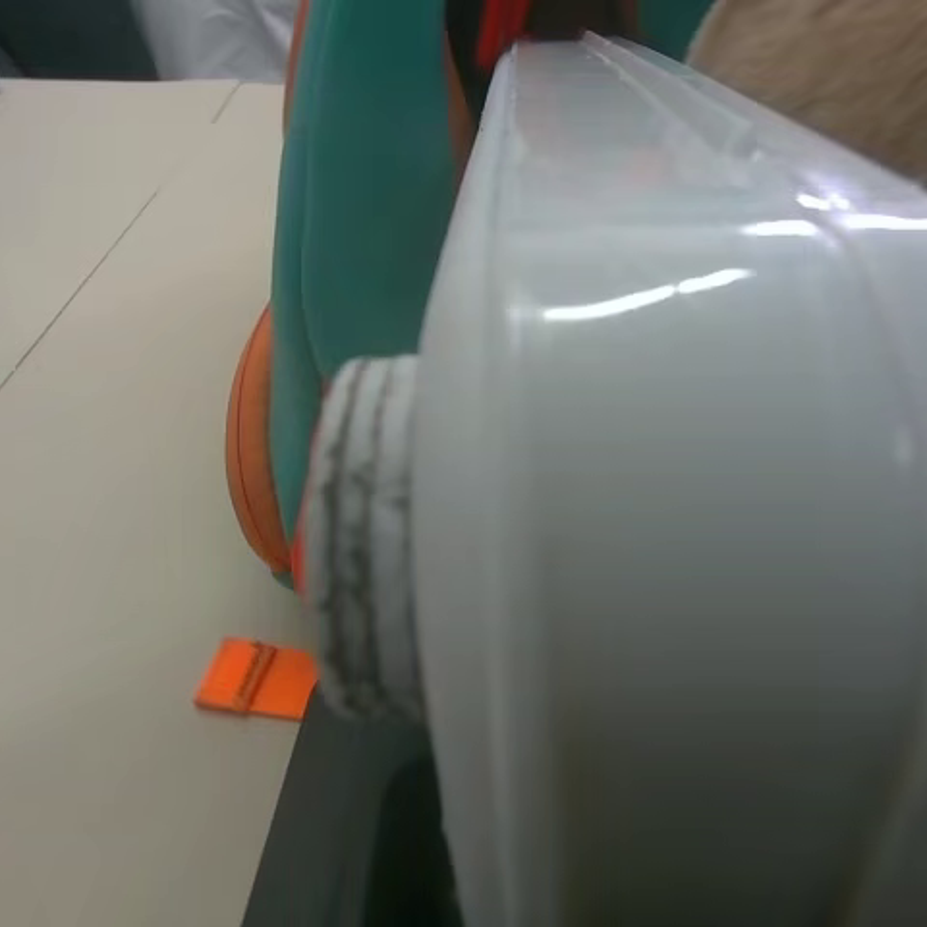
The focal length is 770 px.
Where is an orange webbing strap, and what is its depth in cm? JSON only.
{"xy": [253, 676], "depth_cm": 25.3}
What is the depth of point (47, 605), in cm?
27.5
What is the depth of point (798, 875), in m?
0.05
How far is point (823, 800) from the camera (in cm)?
5.1
